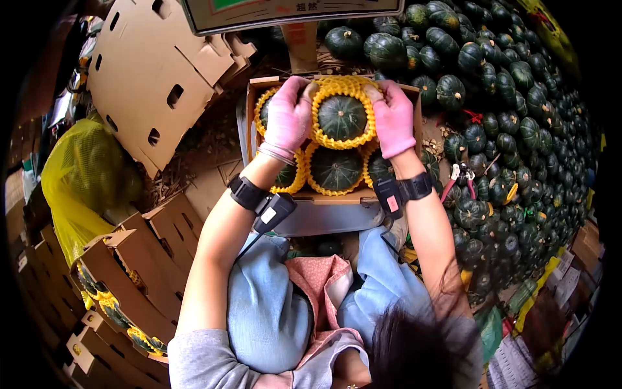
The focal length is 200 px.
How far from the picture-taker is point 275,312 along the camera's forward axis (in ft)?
0.679

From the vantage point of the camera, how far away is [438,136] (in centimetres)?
46.4

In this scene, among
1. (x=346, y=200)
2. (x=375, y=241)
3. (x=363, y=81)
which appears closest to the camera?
(x=363, y=81)

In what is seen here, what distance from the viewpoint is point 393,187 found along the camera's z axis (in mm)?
272

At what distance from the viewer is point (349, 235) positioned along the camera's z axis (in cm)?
58.6

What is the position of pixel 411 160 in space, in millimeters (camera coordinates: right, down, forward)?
(149, -52, 252)

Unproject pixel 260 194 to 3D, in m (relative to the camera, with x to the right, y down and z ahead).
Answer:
(-0.065, -0.003, 0.273)

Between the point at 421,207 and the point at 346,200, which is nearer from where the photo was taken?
the point at 421,207

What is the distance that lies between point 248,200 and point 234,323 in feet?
0.534

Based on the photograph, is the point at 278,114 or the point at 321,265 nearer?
the point at 278,114

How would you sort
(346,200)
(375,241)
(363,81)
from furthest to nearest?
(375,241) > (346,200) > (363,81)

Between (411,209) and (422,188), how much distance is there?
0.043 m

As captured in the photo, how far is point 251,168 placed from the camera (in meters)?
0.262

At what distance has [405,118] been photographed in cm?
23.9

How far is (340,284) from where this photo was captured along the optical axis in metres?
0.393

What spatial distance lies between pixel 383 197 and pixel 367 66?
343 millimetres

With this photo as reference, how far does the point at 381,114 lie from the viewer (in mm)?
238

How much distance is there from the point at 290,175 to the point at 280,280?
0.176 m

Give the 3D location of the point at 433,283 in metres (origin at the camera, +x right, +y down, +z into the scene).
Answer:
(0.211, 0.143, 0.257)

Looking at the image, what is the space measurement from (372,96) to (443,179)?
0.439 m

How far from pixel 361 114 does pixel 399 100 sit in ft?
0.202

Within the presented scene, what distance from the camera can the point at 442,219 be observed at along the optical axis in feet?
0.849
